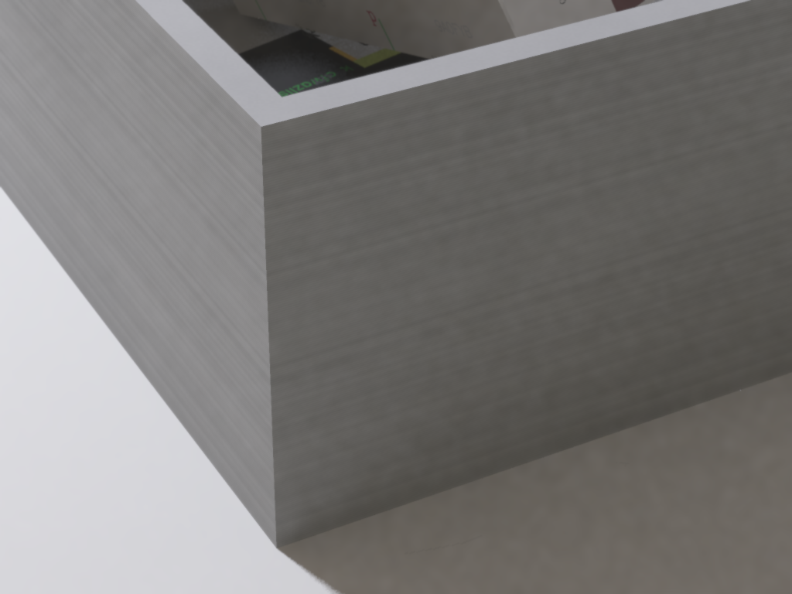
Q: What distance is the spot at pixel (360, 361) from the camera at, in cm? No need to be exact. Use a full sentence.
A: Measured from the camera, the spot at pixel (360, 361) is 54 centimetres away.
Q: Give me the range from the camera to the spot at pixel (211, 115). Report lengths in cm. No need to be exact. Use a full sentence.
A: The spot at pixel (211, 115) sits 52 centimetres from the camera.
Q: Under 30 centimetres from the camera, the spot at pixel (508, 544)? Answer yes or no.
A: No
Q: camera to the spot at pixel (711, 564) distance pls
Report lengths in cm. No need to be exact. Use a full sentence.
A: Seen from the camera, the spot at pixel (711, 564) lies at a depth of 55 centimetres.
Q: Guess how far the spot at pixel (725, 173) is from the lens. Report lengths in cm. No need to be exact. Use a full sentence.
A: Along the camera's viewing axis, the spot at pixel (725, 173) is 57 centimetres out.
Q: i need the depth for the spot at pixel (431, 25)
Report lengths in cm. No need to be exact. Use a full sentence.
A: From the viewpoint of this photo, the spot at pixel (431, 25) is 66 centimetres away.
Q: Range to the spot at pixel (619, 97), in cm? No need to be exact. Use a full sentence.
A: The depth of the spot at pixel (619, 97) is 54 centimetres.
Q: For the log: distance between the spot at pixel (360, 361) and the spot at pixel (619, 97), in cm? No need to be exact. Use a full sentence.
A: The 3D distance between the spot at pixel (360, 361) and the spot at pixel (619, 97) comes to 9 centimetres.
